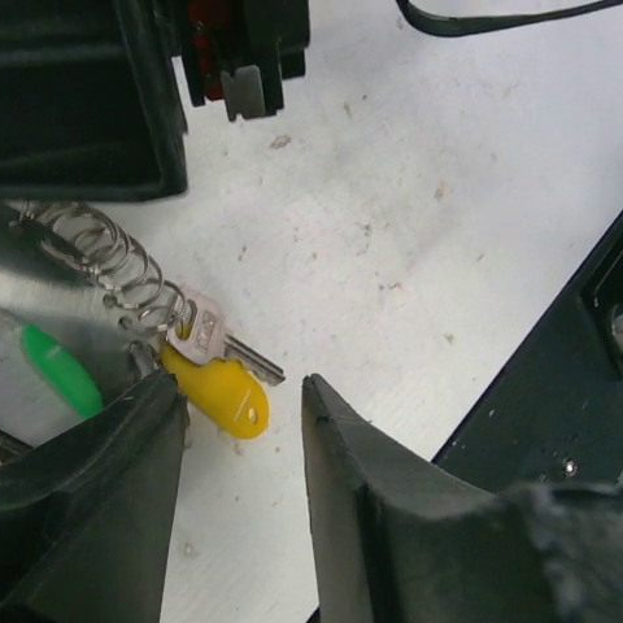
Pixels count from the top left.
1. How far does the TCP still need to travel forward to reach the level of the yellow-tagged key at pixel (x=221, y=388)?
approx. 2 cm
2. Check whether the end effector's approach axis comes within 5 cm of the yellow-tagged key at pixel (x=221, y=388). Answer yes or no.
yes
